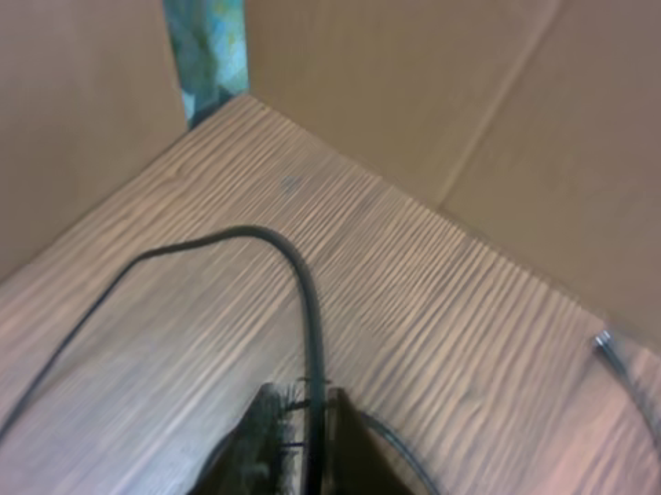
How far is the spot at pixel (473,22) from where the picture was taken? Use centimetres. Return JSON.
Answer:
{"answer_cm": 25.8}
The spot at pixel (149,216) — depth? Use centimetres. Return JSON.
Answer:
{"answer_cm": 35.9}
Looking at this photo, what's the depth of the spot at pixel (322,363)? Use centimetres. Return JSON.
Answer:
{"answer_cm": 31.7}
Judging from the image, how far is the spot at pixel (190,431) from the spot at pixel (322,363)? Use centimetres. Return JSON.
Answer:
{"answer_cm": 9.8}
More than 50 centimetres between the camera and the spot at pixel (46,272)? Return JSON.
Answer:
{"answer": false}
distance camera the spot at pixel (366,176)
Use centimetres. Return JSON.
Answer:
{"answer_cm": 39.9}
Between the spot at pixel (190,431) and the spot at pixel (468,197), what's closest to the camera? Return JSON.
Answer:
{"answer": "spot at pixel (190,431)"}
